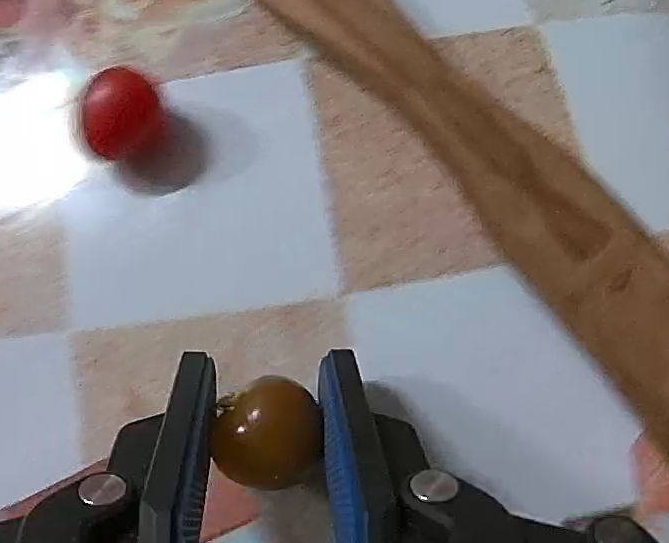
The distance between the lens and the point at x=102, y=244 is 5.6 inches.
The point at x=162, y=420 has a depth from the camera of 3.9 inches.
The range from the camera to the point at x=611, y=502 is 5.0 inches.
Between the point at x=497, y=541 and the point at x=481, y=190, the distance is 3.2 inches.
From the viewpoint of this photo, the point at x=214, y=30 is 6.2 inches away.
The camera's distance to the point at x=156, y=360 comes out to 5.4 inches.
